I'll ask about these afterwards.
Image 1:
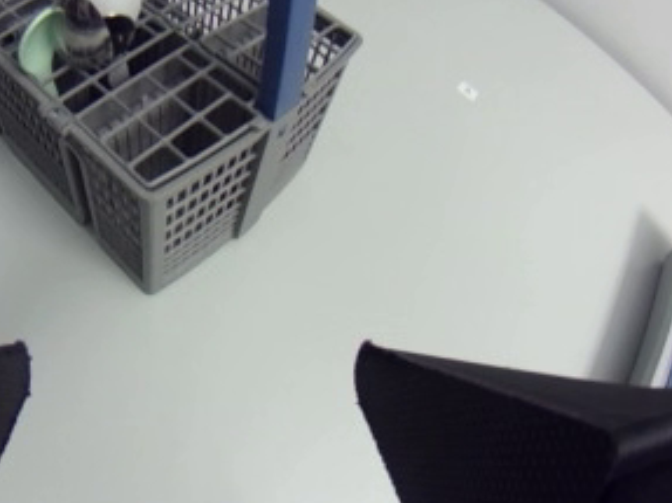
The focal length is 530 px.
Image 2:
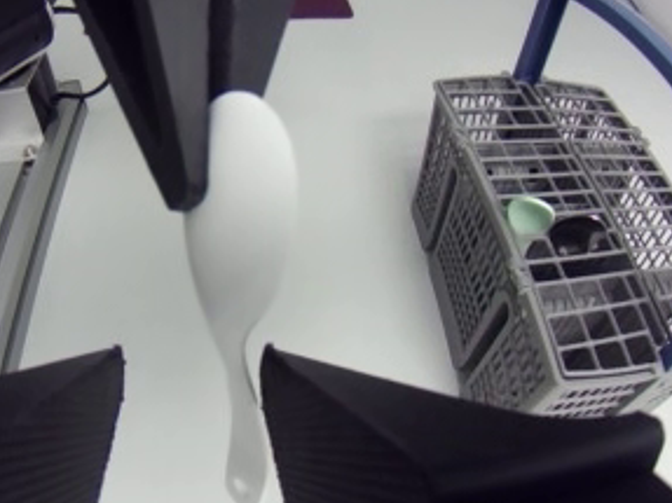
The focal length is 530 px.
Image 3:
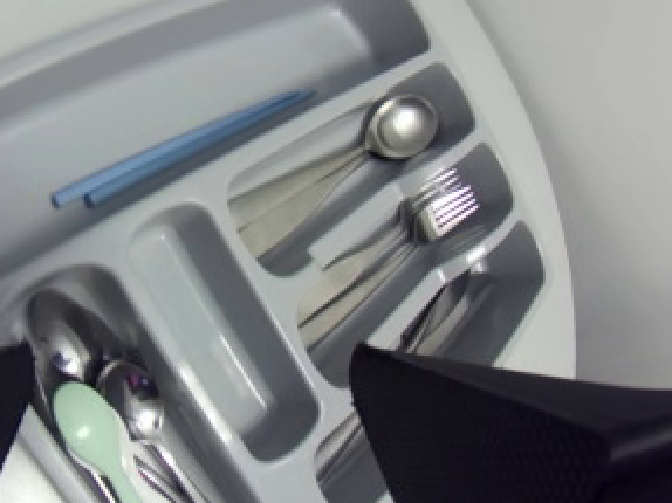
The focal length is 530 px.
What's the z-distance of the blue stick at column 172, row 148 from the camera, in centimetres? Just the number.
27

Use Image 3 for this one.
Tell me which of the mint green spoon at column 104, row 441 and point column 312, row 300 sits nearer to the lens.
mint green spoon at column 104, row 441

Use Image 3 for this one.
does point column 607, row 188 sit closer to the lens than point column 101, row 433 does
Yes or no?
no

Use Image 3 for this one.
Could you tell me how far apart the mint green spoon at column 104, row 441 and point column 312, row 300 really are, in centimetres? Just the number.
15

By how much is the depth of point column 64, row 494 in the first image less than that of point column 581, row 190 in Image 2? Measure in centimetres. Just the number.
6

